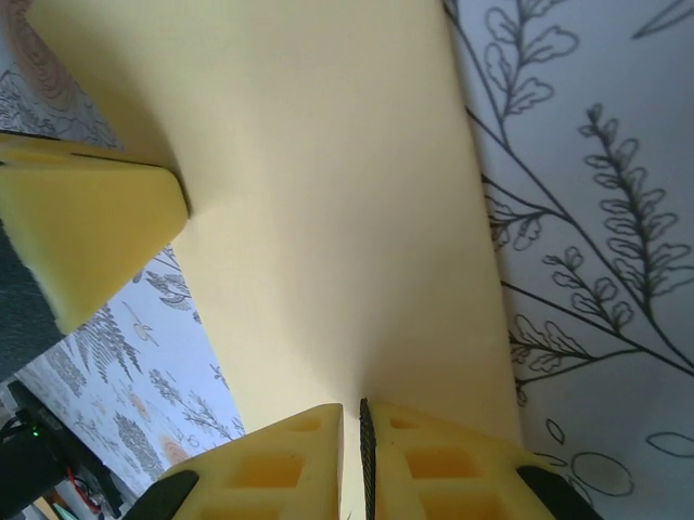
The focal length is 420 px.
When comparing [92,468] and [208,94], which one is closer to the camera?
[208,94]

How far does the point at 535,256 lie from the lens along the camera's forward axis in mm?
61

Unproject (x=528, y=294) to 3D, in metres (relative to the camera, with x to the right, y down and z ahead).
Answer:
(0.027, 0.005, 0.064)

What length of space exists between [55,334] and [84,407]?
0.27 meters

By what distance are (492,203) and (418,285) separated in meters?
0.02

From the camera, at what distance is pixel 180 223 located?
106 mm

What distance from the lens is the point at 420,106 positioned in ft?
0.20

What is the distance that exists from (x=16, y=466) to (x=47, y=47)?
0.42 meters

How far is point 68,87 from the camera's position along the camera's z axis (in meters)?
0.12

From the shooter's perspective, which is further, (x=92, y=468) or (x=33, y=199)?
(x=92, y=468)

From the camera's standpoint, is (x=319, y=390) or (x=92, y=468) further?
(x=92, y=468)

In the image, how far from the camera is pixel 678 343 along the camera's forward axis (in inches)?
2.14

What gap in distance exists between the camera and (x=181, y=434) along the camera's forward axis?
19.4cm

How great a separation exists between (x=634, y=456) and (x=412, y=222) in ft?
0.16

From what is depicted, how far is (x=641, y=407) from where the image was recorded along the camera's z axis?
6.1cm

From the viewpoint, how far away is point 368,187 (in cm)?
7.0

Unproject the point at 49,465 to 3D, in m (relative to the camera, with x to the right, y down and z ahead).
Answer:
(-0.285, 0.195, 0.397)

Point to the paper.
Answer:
(325,217)
